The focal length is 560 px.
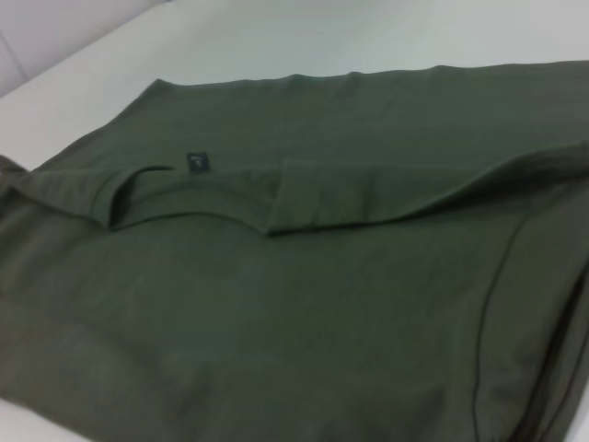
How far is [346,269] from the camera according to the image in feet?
1.004

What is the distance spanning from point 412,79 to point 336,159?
5.56 inches

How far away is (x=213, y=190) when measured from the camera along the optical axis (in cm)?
41.4

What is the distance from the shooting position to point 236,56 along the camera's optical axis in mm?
728

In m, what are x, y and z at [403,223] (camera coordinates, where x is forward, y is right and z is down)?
(0.327, 0.061, 0.000)

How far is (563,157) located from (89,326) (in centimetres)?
28.4

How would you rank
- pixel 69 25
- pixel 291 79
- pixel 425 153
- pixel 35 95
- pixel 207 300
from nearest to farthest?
pixel 207 300, pixel 425 153, pixel 291 79, pixel 35 95, pixel 69 25

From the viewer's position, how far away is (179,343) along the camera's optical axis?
0.959ft

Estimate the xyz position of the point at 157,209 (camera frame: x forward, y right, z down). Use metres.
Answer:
(0.422, -0.107, -0.010)

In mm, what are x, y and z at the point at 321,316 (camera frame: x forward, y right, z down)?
(280, 11, 47)

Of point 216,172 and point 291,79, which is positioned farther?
point 291,79

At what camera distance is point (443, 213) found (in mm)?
325

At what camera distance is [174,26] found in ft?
3.272

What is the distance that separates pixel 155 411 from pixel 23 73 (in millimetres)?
889

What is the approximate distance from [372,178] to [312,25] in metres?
0.452

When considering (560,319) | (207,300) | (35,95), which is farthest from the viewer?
(35,95)

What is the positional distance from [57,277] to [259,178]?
6.03 inches

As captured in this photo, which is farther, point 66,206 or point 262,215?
point 66,206

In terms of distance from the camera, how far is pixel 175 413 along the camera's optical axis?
0.832 ft

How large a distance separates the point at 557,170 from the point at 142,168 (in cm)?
29.6

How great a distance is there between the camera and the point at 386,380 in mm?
236

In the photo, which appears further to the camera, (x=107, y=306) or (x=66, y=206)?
(x=66, y=206)

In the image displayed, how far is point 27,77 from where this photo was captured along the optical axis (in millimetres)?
975
